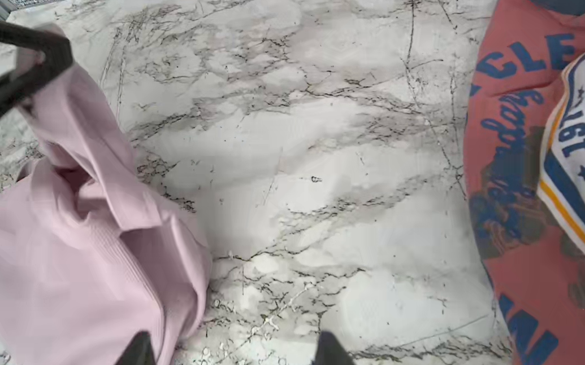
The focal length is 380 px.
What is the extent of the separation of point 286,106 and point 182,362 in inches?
8.52

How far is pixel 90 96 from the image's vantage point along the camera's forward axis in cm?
20.1

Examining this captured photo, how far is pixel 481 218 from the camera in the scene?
23.4 centimetres

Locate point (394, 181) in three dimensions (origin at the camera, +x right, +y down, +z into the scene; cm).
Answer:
(7.2, -0.2, 29.5)

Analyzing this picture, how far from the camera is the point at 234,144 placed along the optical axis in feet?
1.156

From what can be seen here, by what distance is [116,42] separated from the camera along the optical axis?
0.479m

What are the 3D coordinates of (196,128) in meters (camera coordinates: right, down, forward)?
(-0.099, -0.052, 0.374)

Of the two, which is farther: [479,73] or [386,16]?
[386,16]

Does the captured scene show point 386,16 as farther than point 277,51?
No

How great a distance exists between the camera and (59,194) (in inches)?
8.52

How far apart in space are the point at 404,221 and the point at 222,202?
0.483 ft

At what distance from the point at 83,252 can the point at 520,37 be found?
328 millimetres

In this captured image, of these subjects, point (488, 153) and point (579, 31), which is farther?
point (579, 31)

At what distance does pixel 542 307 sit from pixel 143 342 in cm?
19.4

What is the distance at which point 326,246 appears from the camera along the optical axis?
11.49 inches

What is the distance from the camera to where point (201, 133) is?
369 mm

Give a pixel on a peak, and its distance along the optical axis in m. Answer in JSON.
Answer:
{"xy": [73, 117], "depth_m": 0.187}

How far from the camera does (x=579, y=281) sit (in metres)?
0.205
